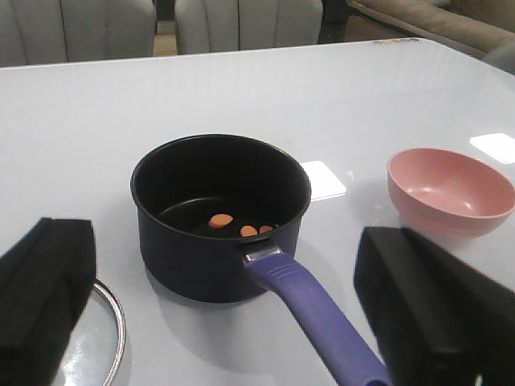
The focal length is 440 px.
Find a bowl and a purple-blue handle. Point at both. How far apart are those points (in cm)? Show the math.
Bowl: pixel (445, 193), depth: about 54.3 cm
Purple-blue handle: pixel (347, 356), depth: about 26.1 cm
Gap in the image plane: about 20.7 cm
Depth gap = 54.3 - 26.1 = 28.2 cm
Distance = sqrt(gap in the image plane^2 + depth gap^2) = sqrt(20.7^2 + 28.2^2) = 35.0 cm
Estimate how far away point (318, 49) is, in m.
1.048
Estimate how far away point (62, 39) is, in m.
1.292
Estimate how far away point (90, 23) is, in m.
1.279
